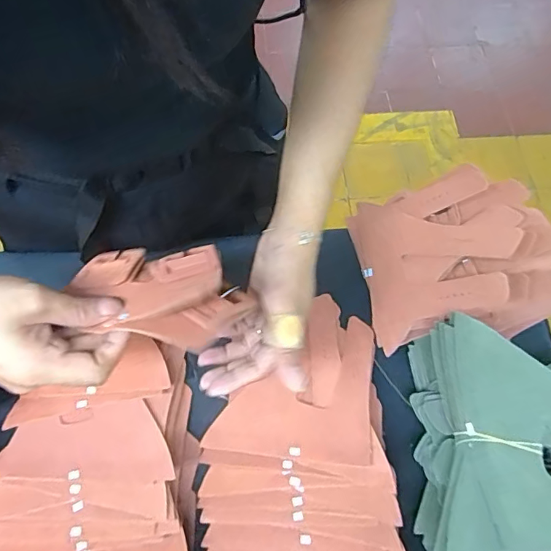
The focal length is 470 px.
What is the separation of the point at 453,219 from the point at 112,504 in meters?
0.412

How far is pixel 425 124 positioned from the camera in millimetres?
1483

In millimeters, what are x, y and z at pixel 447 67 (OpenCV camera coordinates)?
(614, -747, 1566)

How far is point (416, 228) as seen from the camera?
1.619 feet

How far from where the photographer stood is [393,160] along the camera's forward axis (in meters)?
1.490

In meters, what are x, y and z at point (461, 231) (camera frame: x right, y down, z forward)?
(0.185, -0.049, 0.465)

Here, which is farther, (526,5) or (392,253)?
(526,5)

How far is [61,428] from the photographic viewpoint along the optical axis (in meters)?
0.461

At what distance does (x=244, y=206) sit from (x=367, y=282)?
0.165m

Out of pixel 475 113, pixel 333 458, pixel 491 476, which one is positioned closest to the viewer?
pixel 491 476

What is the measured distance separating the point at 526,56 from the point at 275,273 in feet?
5.705

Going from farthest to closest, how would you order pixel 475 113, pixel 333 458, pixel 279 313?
1. pixel 475 113
2. pixel 333 458
3. pixel 279 313

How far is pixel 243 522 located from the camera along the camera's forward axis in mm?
454

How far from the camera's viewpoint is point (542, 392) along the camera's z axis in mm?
394

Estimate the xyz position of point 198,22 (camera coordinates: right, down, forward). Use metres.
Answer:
(-0.037, -0.123, 0.207)

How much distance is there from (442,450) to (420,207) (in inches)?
9.29

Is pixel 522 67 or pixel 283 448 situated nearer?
pixel 283 448

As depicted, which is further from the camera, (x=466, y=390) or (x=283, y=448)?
(x=283, y=448)

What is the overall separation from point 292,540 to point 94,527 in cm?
16.4

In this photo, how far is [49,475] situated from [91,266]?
186 millimetres

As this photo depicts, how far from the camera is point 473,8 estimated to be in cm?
164.8

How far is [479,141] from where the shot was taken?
4.816 ft

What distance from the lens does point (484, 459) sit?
0.389 m
